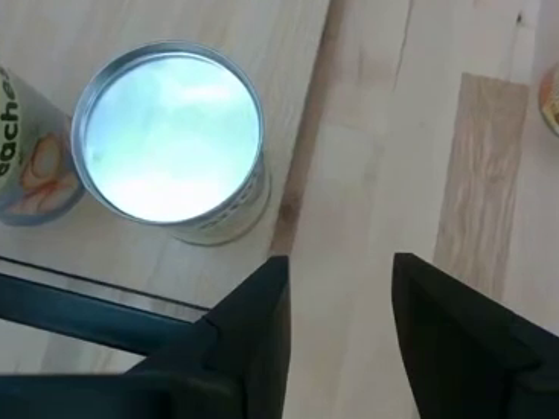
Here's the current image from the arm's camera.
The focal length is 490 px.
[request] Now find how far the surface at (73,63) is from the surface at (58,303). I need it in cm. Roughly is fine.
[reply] 20 cm
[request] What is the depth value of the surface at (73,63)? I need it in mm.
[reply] 286 mm
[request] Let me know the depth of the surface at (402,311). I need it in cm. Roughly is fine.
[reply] 10 cm
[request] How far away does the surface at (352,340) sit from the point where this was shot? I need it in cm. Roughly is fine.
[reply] 30 cm
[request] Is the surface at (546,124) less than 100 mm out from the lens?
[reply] no
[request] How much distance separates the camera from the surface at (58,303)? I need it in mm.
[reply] 130 mm
